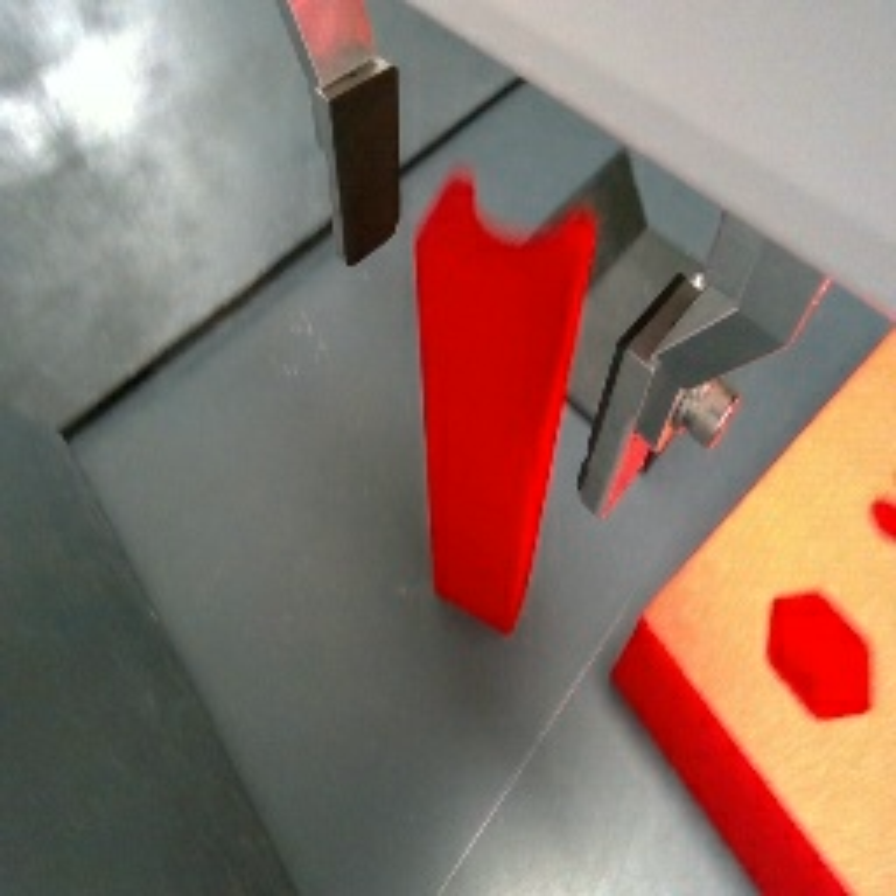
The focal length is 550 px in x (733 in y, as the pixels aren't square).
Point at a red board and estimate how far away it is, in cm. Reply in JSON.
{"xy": [498, 313], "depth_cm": 12.9}
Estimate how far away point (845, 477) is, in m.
0.215
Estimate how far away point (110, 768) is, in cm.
18.5
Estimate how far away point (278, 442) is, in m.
0.291
